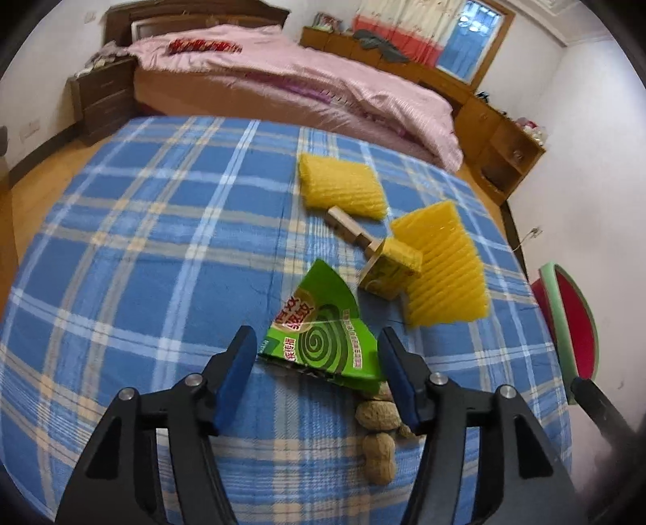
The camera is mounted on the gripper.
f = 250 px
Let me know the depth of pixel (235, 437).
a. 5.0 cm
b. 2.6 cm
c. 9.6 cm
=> c
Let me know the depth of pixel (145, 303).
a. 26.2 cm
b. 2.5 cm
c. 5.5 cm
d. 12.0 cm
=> d
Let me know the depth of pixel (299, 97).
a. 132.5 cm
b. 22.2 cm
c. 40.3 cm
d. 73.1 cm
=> d
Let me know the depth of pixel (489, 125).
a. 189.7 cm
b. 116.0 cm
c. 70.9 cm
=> a
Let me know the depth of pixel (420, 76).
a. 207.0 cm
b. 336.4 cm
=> a
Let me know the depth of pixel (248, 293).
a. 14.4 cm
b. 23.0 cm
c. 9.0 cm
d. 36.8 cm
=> a
